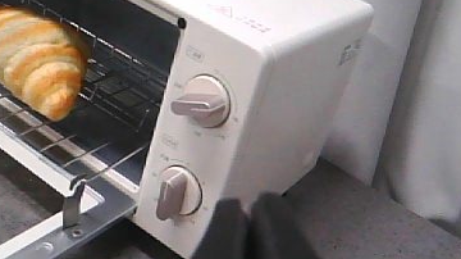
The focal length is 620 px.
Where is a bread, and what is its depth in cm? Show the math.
Position in the image: (36, 54)
Opposite edges: (16, 95), (48, 19)
Size in pixels = sqrt((48 - 16)**2 + (95 - 19)**2) = 82 px
Physical size ~ 6.7 cm
Distance = focal length * physical size / size in pixels = 620 * 6.7 / 82 = 50.7 cm
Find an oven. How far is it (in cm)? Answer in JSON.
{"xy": [223, 50], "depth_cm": 41.3}
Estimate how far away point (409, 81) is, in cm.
68.3
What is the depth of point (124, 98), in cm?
62.3
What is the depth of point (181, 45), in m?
0.431
